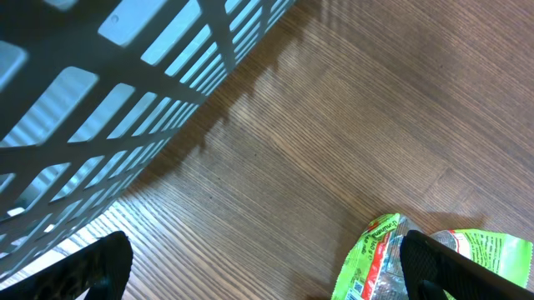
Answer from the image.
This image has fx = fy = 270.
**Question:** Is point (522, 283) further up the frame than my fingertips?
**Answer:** no

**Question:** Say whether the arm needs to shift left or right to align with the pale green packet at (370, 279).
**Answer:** right

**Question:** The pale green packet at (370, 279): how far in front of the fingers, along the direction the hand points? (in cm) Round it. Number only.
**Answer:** 10

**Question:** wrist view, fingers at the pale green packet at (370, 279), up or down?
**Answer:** down

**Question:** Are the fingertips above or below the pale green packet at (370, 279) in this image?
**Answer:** above

